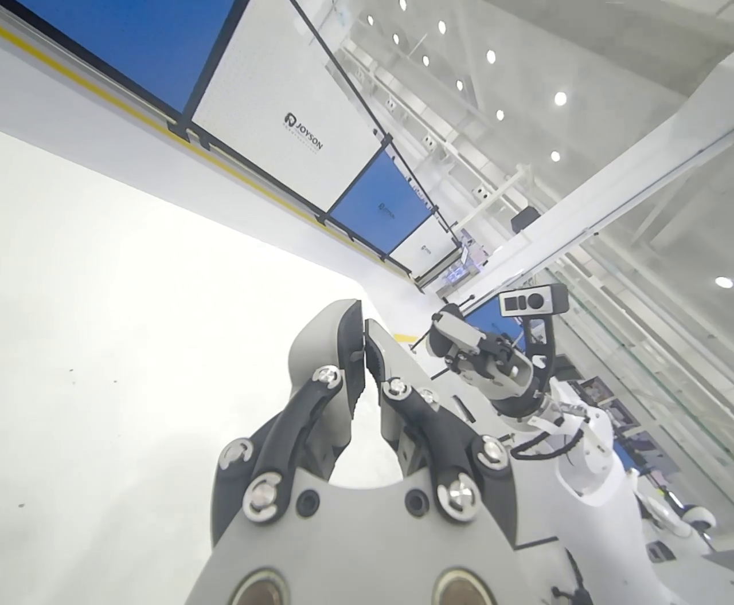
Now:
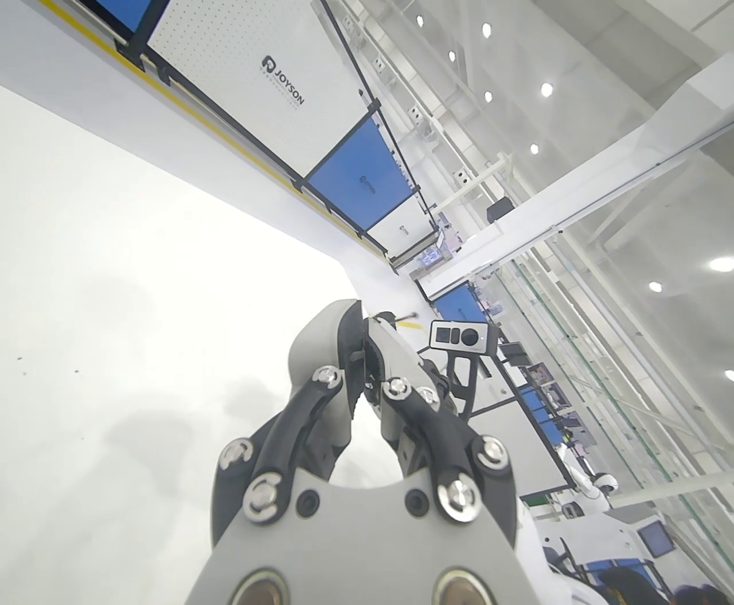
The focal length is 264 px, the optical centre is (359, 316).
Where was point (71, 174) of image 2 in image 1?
[125, 224]
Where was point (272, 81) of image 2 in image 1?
[293, 133]
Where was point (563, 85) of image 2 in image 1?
[579, 92]
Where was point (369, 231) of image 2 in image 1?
[391, 254]
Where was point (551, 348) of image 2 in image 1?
[606, 359]
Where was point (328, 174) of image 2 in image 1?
[349, 206]
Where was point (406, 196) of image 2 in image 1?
[425, 217]
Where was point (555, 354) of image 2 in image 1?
[612, 366]
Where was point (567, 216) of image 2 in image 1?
[601, 217]
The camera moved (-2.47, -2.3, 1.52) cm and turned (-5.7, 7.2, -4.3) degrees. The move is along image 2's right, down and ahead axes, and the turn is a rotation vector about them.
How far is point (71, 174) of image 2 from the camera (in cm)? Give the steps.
Match in image 1: (125, 224)
Lens distortion: too large to triangulate
Depth ≈ 24.9 cm
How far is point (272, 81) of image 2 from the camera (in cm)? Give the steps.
Match in image 1: (293, 133)
Lens distortion: small
Corrected for the turn = (293, 133) rotated by (5.7, -7.2, 4.3) degrees = (266, 76)
Disparity in x = 266 - 272 = -6 px, too small to triangulate
Depth ≈ 151.2 cm
